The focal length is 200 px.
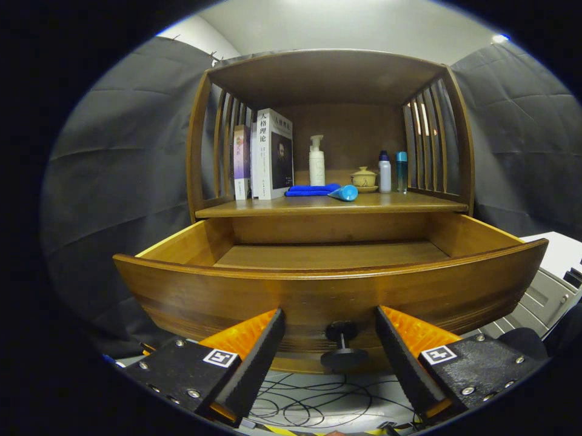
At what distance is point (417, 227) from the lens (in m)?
0.400

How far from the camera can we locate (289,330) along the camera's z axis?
0.144m

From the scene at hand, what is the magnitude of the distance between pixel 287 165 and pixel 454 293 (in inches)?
21.09

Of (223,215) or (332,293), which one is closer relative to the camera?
(332,293)

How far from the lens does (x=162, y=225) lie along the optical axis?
81.0 centimetres

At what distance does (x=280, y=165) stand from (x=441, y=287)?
1.599ft

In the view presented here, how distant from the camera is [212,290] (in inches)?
5.84

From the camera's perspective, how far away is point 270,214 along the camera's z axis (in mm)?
337

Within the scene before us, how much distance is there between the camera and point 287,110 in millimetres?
606

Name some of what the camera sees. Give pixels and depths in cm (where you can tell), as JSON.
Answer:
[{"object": "light blue tube", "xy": [344, 194], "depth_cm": 35.9}, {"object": "wooden drawer", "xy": [330, 291], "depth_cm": 12.9}, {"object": "small lidded pot", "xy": [364, 179], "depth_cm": 49.7}, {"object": "white pump bottle", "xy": [316, 160], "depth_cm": 53.3}, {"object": "white appliance", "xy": [551, 284]}, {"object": "folded blue cloth", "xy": [311, 190], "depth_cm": 51.2}]

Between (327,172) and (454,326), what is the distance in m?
0.599

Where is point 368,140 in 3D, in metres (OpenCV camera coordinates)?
(0.246, -0.304, 0.581)

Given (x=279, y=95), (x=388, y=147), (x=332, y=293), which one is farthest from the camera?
(x=388, y=147)

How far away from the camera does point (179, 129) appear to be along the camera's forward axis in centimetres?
85.3

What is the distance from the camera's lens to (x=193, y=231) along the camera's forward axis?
1.031ft

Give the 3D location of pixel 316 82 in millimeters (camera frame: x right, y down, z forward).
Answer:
(46, -422, 412)

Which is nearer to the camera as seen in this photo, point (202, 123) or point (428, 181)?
point (202, 123)
